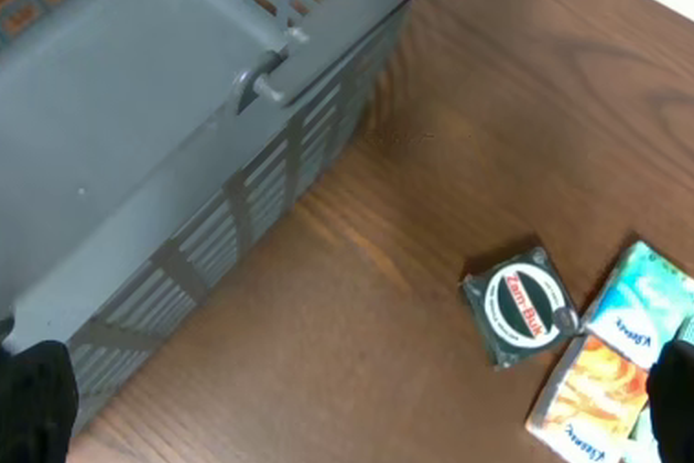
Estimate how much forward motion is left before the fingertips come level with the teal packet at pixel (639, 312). 24.4 centimeters or so.
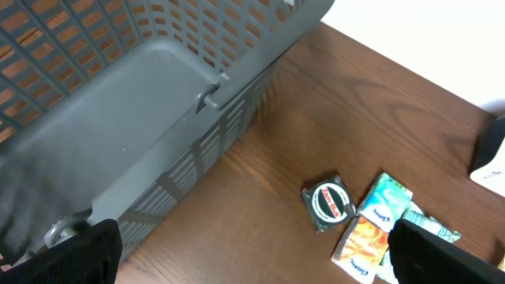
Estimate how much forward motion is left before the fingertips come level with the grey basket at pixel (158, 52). 41.2 centimeters or so.
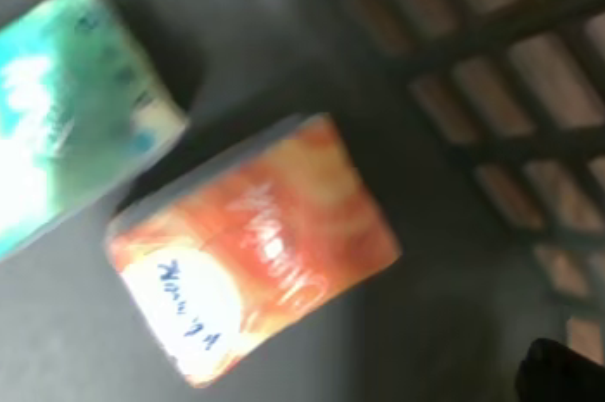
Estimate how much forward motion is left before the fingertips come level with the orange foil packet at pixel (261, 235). 6.4 centimeters or so.
